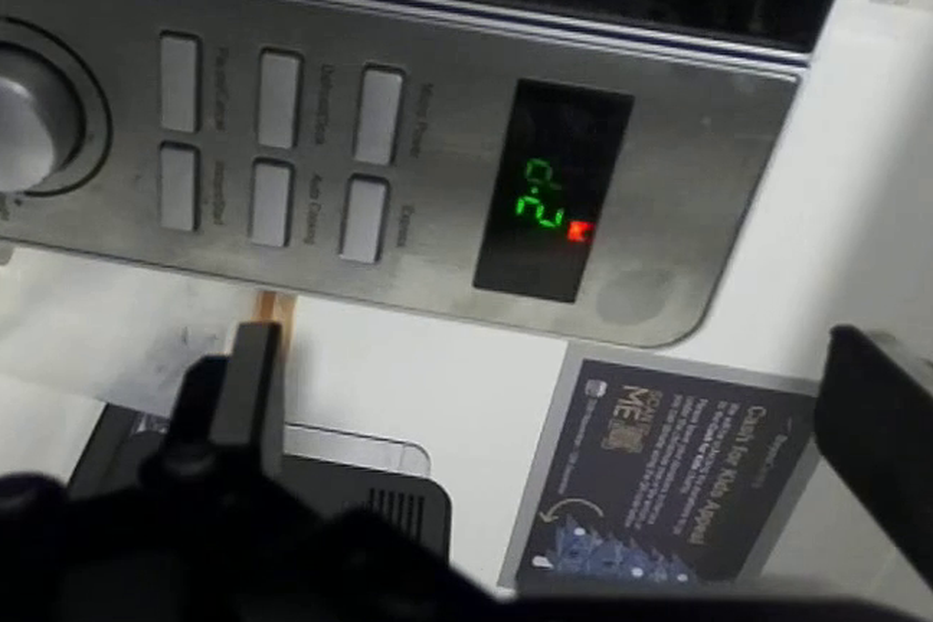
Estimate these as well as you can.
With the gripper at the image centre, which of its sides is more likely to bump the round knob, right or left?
Left
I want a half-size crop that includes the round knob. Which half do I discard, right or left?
Right
